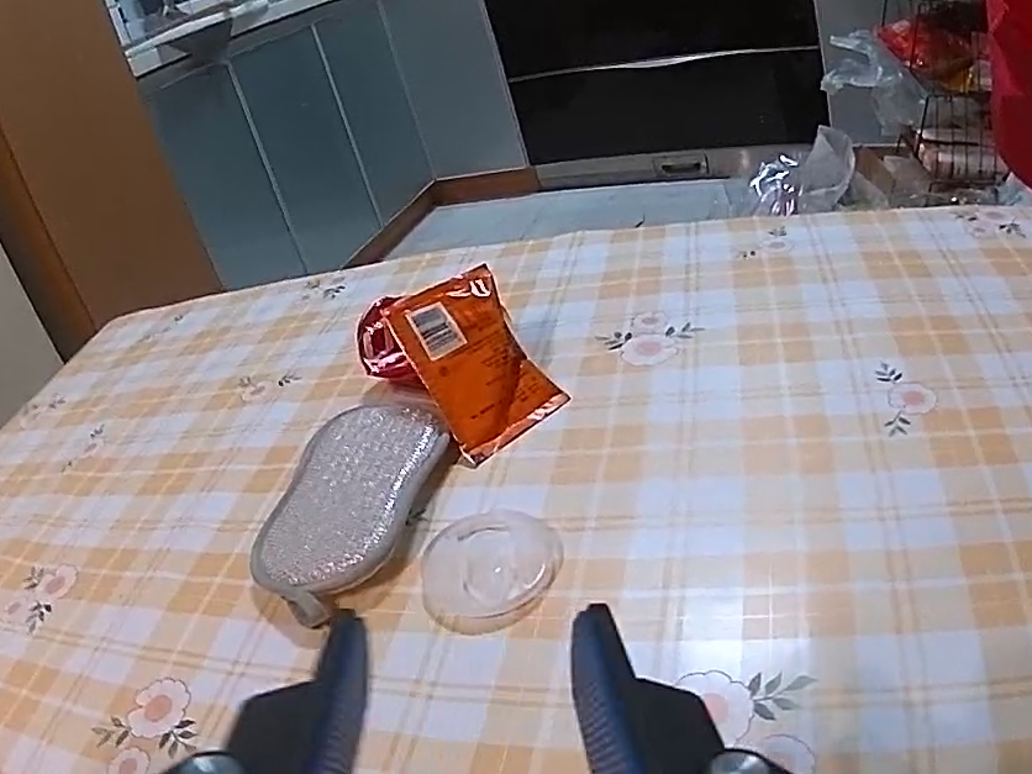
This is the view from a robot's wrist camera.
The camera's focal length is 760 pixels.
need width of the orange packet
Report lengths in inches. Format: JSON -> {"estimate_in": 2.7}
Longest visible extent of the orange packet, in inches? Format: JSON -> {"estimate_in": 4.5}
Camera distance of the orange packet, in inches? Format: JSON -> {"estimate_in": 18.5}
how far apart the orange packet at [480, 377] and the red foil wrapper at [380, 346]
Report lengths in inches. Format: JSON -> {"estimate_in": 3.6}
